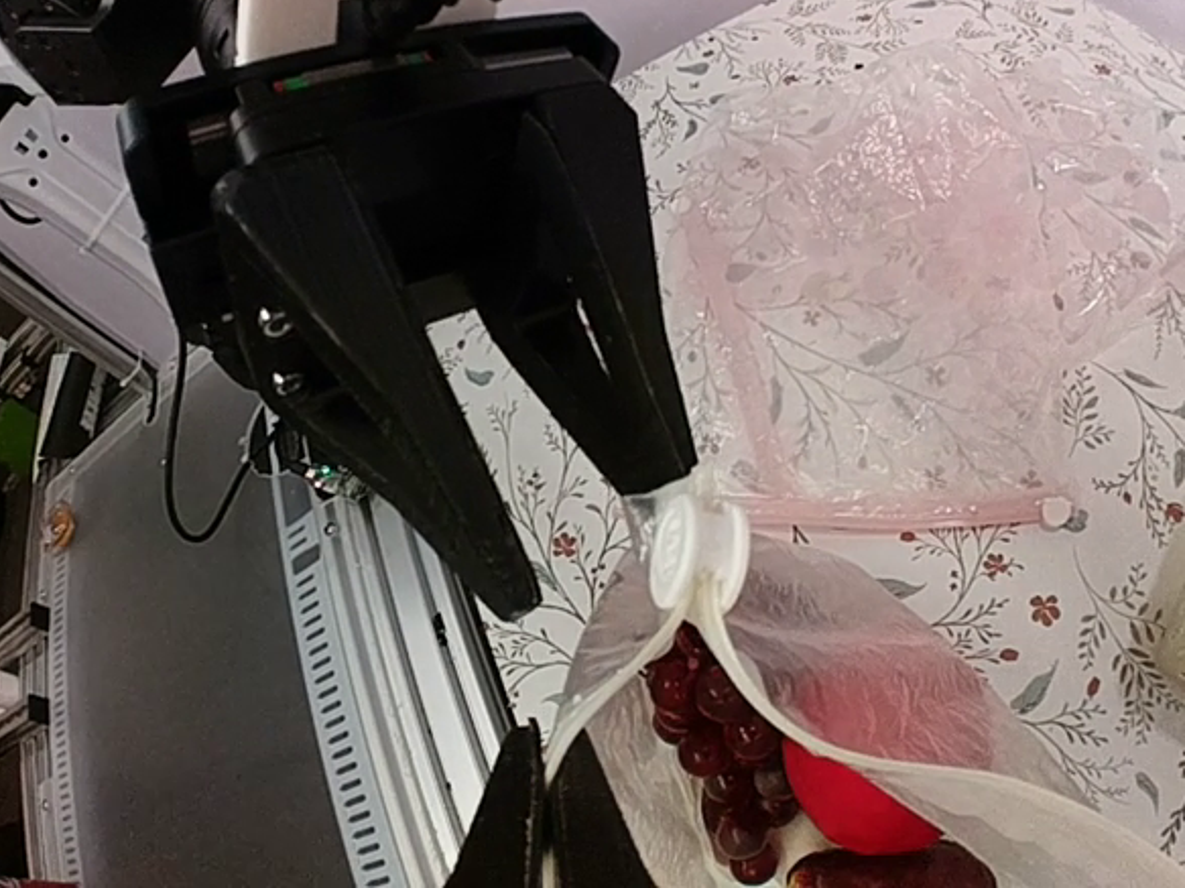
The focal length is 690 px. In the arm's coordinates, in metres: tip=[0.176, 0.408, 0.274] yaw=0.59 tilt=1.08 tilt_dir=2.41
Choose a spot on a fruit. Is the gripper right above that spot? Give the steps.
Fruit: at (848, 807)
Where the gripper would land: (773, 770)
Error right in the picture ≈ 0.039 m
Error up in the picture ≈ -0.019 m
Picture right, in the arm's axes = (cos(yaw), sin(yaw)) = (cos(0.59), sin(0.59)) = (0.831, 0.556)
Picture up, in the arm's axes = (-sin(yaw), cos(yaw)) = (-0.556, 0.831)
Move = error right × picture right + error up × picture up = 0.039 × (0.831, 0.556) + (-0.019) × (-0.556, 0.831) = (0.043, 0.006) m
Goal = tip + move = (0.176, 0.408) + (0.043, 0.006) = (0.219, 0.414) m
Length of the move = √(0.043² + 0.006²) = 0.043 m
Lined up (within 0.02 m)? 0.043 ≥ 0.02, so no
